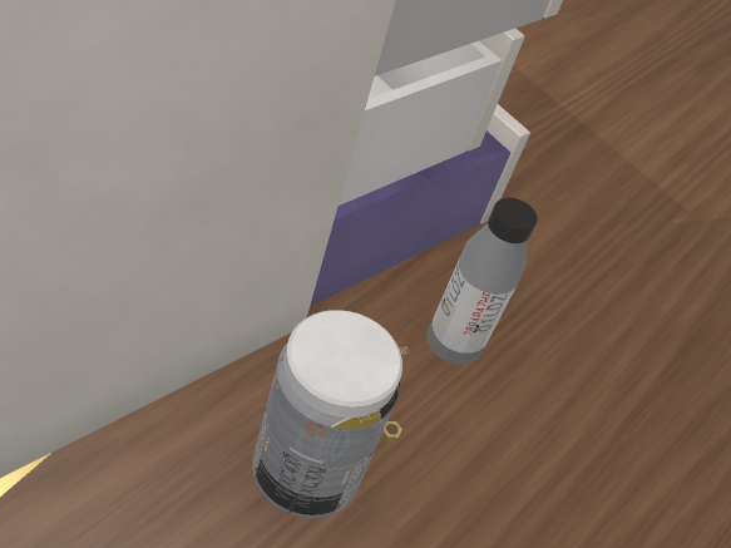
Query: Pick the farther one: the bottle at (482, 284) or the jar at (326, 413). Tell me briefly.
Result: That would be the bottle.
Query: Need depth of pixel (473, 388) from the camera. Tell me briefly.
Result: Close to 0.714 metres.
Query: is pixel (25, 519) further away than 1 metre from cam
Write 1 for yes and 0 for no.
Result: 0
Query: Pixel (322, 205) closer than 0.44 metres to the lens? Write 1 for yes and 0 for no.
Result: 0
